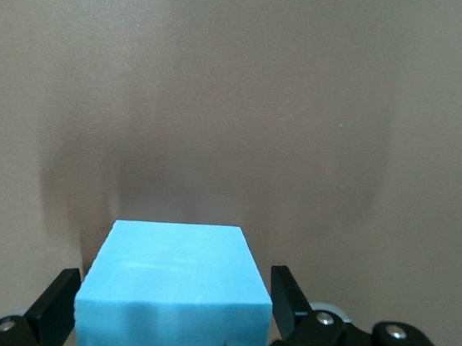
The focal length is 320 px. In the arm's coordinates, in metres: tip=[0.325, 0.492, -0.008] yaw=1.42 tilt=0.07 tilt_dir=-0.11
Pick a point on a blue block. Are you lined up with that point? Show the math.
Blue block: pixel (168, 287)
Where the gripper would land: (176, 272)
Error right in the image ≈ 0.001 m
Error up in the image ≈ 0.027 m (measured parallel to the ground, though from here the point appears below the landing spot)
Image right, in the arm's axes = (cos(yaw), sin(yaw)) = (cos(1.42), sin(1.42)) = (0.150, 0.989)
Image up, in the arm's axes = (-sin(yaw), cos(yaw)) = (-0.989, 0.150)
Move = error right · image right + error up · image up = 0.001 · (0.150, 0.989) + 0.027 · (-0.989, 0.150) = (-0.027, 0.005) m
Target = tip + move = (0.325, 0.492) + (-0.027, 0.005) = (0.298, 0.497) m
Length of the move = √((-0.027)² + 0.005²) = 0.027 m
Lined up (within 0.02 m)? 0.027 ≥ 0.02, so no
